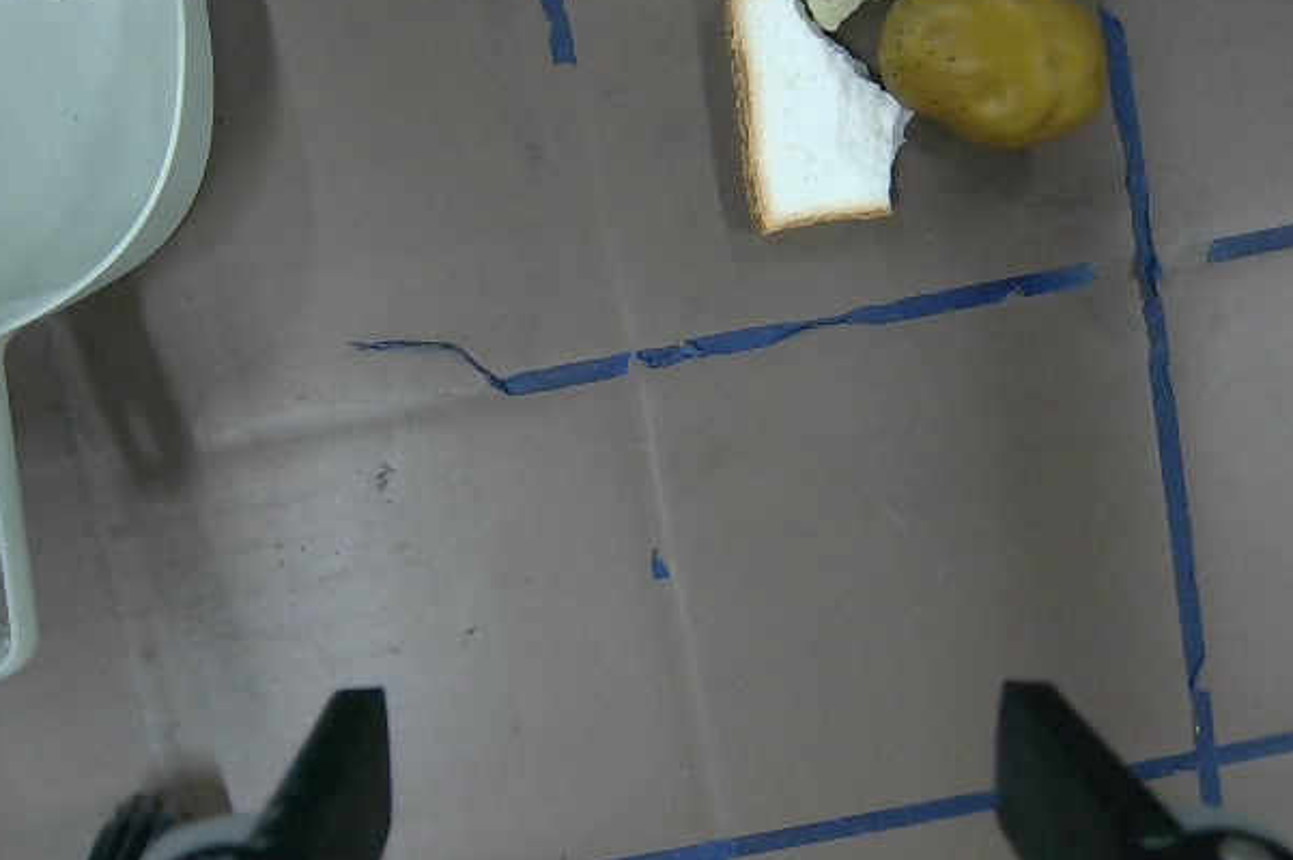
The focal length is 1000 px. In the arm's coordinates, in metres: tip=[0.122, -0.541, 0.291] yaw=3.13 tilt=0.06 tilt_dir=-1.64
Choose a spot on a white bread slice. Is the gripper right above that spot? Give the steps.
White bread slice: pixel (812, 108)
Where the gripper would land: (641, 445)
Offset right in the image ≈ 0.073 m
Offset up in the image ≈ 0.146 m
Image right, in the arm's axes = (cos(yaw), sin(yaw)) = (cos(3.13), sin(3.13)) = (-1.000, 0.012)
Image up, in the arm's axes = (-sin(yaw), cos(yaw)) = (-0.012, -1.000)
Move = offset right * image right + offset up * image up = 0.073 * (-1.000, 0.012) + 0.146 * (-0.012, -1.000) = (-0.075, -0.145) m
New position = tip + move = (0.122, -0.541) + (-0.075, -0.145) = (0.047, -0.686) m
Distance to move = sqrt((-0.075)^2 + (-0.145)^2) = 0.163 m
Lined up (within 0.02 m)? 0.163 >= 0.02, so no
